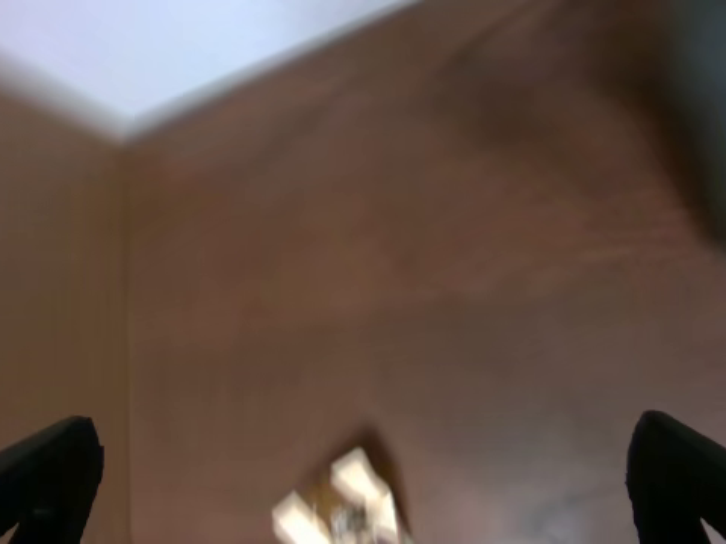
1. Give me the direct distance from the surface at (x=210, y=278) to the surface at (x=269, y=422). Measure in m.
Around 0.204 m.
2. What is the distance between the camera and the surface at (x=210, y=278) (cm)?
Roughly 64.1 cm.
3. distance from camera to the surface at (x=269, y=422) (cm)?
Maybe 56.8 cm.
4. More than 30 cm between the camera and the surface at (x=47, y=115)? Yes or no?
yes
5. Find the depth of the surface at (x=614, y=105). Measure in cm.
It's roughly 47.8 cm from the lens.
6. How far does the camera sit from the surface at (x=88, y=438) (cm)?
8.8 cm, roughly.
